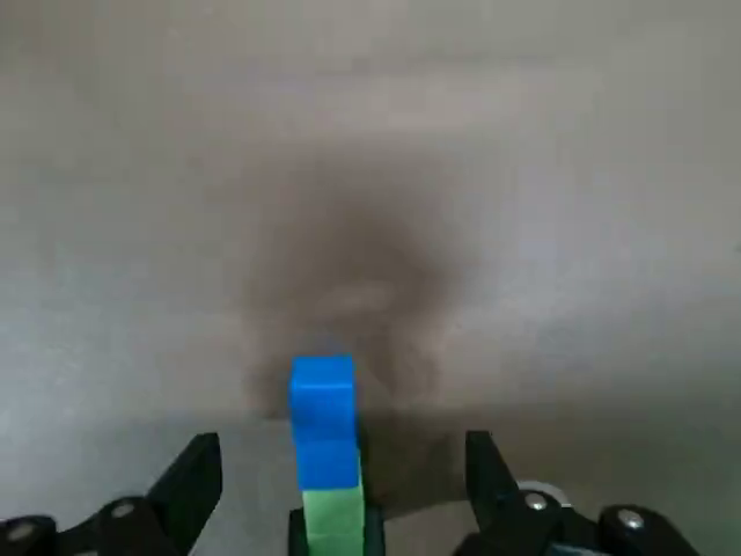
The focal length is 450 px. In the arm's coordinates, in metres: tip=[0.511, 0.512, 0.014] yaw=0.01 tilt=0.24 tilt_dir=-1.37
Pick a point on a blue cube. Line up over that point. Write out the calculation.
Blue cube: at (321, 405)
Spot straight below the gripper: (347, 437)
Offset right in the picture ≈ -0.007 m
Offset up in the picture ≈ 0.027 m
Picture right, in the arm's axes = (cos(yaw), sin(yaw)) = (cos(0.01), sin(0.01)) = (1.000, 0.010)
Picture up, in the arm's axes = (-sin(yaw), cos(yaw)) = (-0.010, 1.000)
Move = offset right × picture right + offset up × picture up = -0.007 × (1.000, 0.010) + 0.027 × (-0.010, 1.000) = (-0.007, 0.027) m
Goal = tip + move = (0.511, 0.512) + (-0.007, 0.027) = (0.504, 0.539) m
Length of the move = √((-0.007)² + 0.027²) = 0.028 m
Lined up before moving (within 0.02 m)? 0.028 ≥ 0.02, so no
